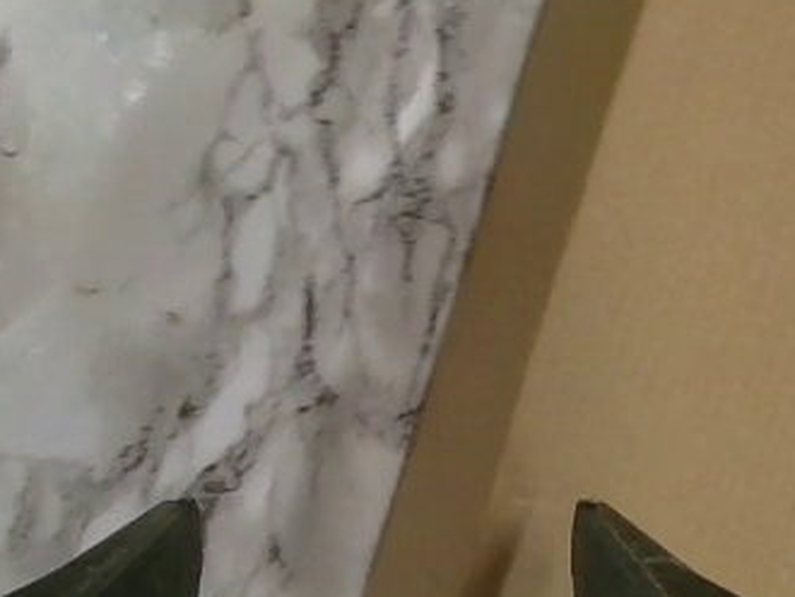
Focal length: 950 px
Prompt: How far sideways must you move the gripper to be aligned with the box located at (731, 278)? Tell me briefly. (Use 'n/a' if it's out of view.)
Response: Close to 6.3 cm to the right.

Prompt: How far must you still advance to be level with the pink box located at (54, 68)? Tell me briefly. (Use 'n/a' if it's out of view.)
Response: n/a

